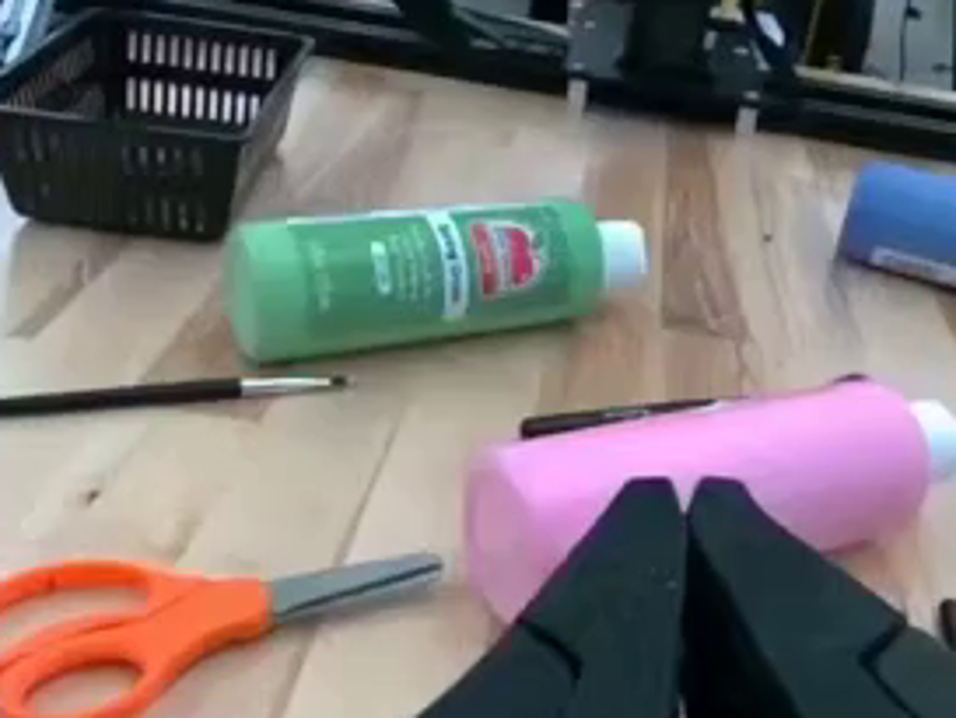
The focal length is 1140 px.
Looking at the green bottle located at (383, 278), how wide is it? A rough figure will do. Roughly 5 cm
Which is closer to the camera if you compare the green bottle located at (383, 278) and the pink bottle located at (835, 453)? The pink bottle
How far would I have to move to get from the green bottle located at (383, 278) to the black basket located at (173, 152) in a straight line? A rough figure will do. Roughly 12 cm
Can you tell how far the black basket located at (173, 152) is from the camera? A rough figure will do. Roughly 45 cm
